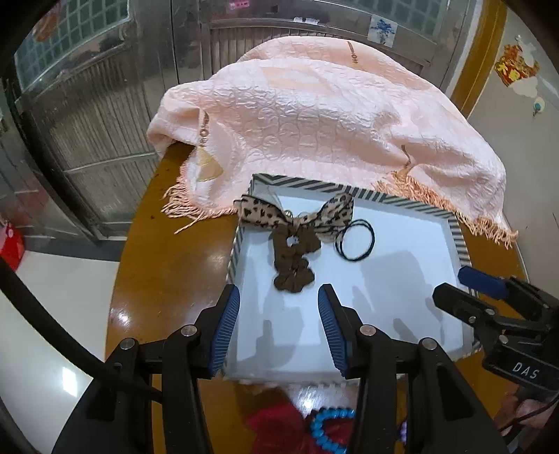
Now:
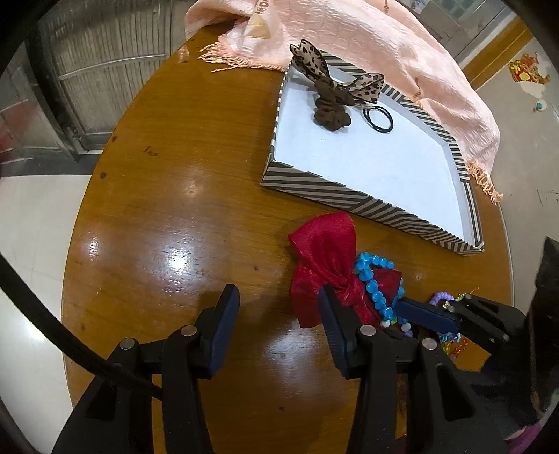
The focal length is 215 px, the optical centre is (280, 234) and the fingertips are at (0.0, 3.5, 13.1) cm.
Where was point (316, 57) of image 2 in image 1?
[266, 206]
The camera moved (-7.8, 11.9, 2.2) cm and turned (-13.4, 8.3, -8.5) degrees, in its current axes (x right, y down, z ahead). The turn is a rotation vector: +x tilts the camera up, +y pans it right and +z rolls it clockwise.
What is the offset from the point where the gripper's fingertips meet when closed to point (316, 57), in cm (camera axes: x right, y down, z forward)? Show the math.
Match in image 1: (266, 206)
Lens distortion: too large to triangulate
Depth ≈ 18.0 cm
Right of the camera ≈ 4.2 cm
Down from the camera ≈ -20.1 cm
Offset = (right, down, depth) - fingertips = (4.2, -20.1, 18.0) - (0.0, 3.5, 13.1) = (4.2, -23.6, 4.9) cm
Is that point where the fingertips would close? no
